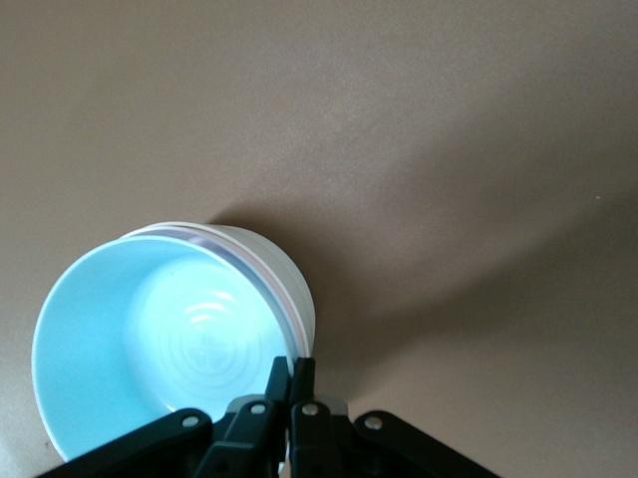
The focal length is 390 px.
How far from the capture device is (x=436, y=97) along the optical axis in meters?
0.171

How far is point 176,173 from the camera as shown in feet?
0.717

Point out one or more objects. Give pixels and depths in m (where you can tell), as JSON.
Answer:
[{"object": "blue bowl", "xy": [160, 340], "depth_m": 0.202}, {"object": "white bowl", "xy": [274, 262]}]

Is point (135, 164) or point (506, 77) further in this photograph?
point (135, 164)

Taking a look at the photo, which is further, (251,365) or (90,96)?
(90,96)

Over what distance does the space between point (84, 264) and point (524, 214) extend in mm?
190

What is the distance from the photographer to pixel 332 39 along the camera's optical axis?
0.179 meters

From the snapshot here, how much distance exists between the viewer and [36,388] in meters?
0.162

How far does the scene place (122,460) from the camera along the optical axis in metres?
0.094

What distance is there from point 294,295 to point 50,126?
196mm

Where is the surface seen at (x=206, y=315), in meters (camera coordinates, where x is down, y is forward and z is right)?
(0.038, 0.198, -0.059)

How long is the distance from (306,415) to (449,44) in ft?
0.517

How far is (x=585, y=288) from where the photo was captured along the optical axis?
169 mm

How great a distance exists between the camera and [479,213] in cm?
17.6

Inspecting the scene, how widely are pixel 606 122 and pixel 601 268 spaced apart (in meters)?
0.061

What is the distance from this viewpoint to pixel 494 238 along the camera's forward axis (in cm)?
17.6

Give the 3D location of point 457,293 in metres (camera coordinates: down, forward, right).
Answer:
(0.026, 0.187, 0.066)

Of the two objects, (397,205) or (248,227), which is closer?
(397,205)
